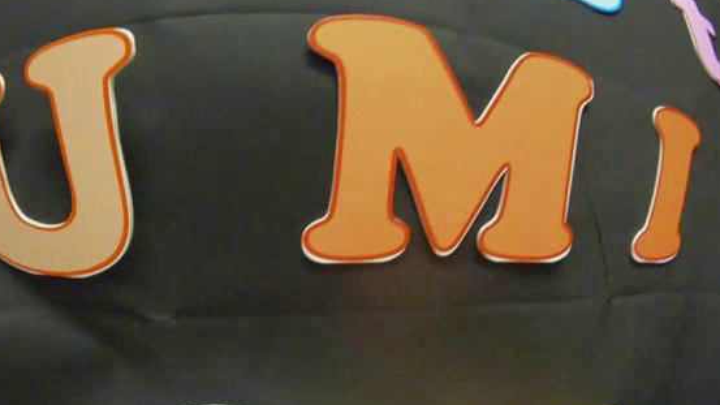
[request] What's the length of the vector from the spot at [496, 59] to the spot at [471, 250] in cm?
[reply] I'd say 27.1 cm.
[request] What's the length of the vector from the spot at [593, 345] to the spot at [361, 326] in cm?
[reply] I'd say 42.7 cm.
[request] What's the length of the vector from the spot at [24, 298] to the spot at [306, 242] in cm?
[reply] I'd say 38.4 cm.
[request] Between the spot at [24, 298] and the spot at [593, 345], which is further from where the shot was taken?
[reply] The more distant is the spot at [593, 345].
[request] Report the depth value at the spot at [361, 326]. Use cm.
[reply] Close to 49.4 cm.
